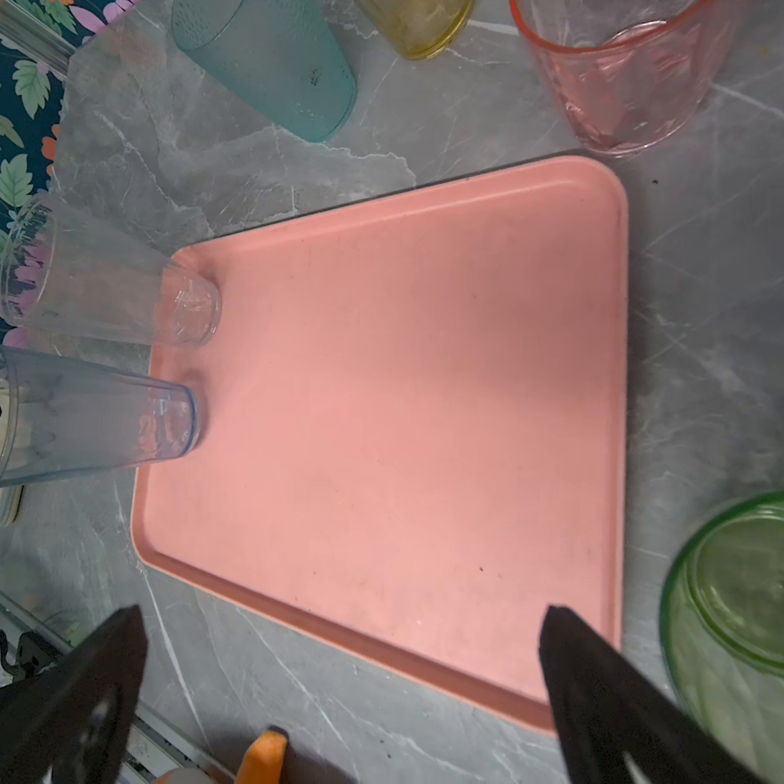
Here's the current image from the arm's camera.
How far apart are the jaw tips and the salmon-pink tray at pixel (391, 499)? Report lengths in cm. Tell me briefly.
approx 18.5 centimetres
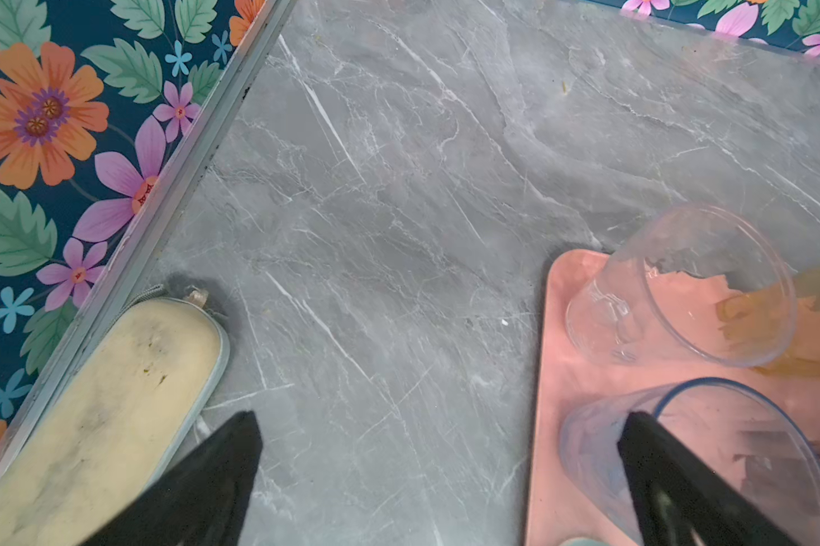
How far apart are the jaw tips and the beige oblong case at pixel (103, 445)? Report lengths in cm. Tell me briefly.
approx 25.6 centimetres
